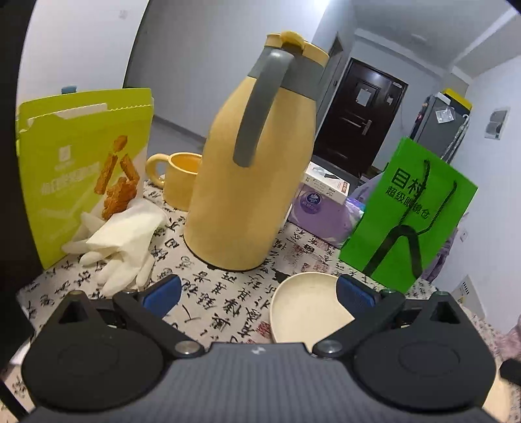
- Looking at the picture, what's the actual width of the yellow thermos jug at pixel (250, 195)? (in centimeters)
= 13.1
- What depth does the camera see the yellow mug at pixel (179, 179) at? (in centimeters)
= 40.0
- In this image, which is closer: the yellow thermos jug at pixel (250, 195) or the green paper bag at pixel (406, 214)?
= yellow thermos jug
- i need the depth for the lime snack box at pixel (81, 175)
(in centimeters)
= 23.2
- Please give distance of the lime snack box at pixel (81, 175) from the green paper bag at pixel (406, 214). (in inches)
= 20.1
